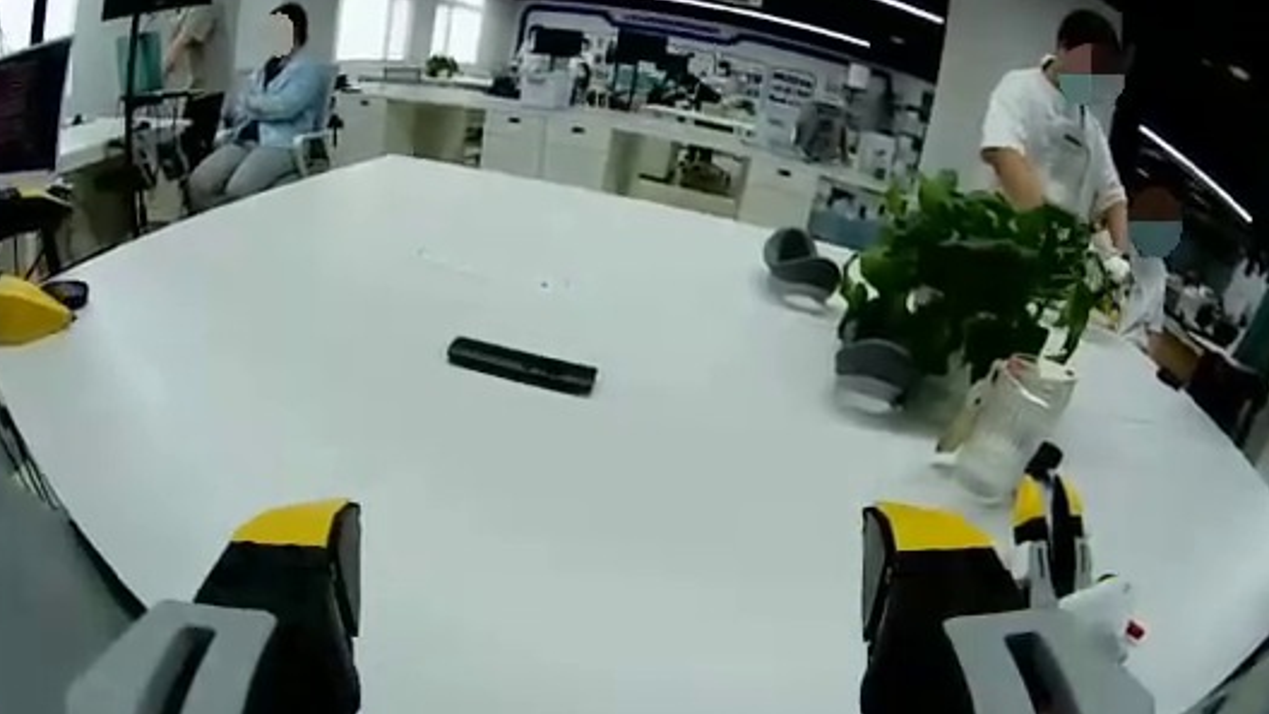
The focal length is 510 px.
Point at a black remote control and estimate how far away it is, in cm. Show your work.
Position in the image: (522, 364)
Edge pixels: (447, 349), (595, 384)
Apparent span = √((595 − 447)² + (384 − 349)²) = 152 px
True span ≈ 15.2 cm
Depth = focal length × true span ÷ apparent span = 510 × 15.2 ÷ 152 = 51.0 cm
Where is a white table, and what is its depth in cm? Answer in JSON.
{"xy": [642, 520], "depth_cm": 34.5}
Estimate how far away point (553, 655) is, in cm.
23.4
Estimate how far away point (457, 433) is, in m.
0.396
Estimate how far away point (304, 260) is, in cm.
62.8
